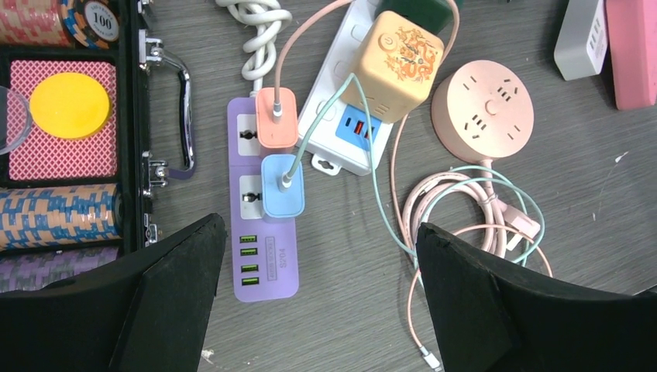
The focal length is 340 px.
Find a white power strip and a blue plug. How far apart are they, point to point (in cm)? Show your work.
White power strip: at (338, 146), depth ≈ 28.1 cm
Blue plug: at (283, 199), depth ≈ 21.9 cm
Difference across the image ≈ 5.6 cm
Depth difference = 28.1 - 21.9 = 6.2 cm
Distance = √(difference across the image² + depth difference²) = √(5.6² + 6.2²) = 8.4 cm
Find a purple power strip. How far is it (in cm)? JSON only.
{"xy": [266, 266], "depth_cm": 25.2}
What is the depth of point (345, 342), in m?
0.288
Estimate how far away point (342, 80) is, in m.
0.291
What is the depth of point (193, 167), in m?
0.269
